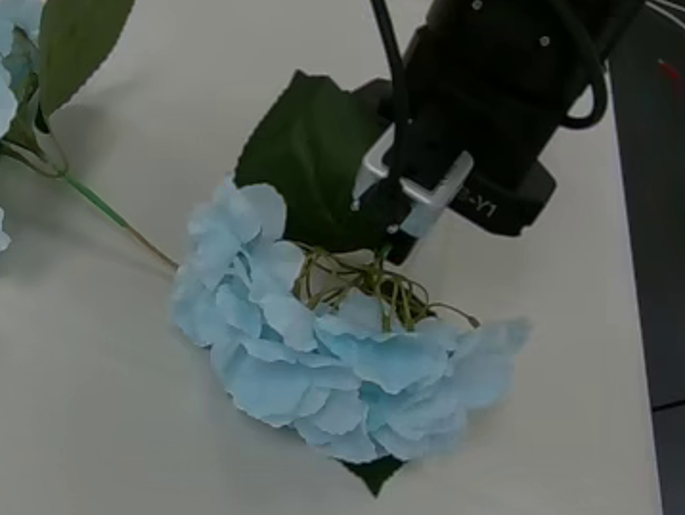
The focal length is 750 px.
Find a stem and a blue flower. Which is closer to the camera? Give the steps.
Stem: pixel (87, 194), depth: about 41.5 cm
Blue flower: pixel (349, 385), depth: about 34.2 cm
Depths: 34.2 < 41.5
Answer: blue flower
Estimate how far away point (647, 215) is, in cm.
205.7
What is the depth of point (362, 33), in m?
0.61
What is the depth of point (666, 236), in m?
2.04
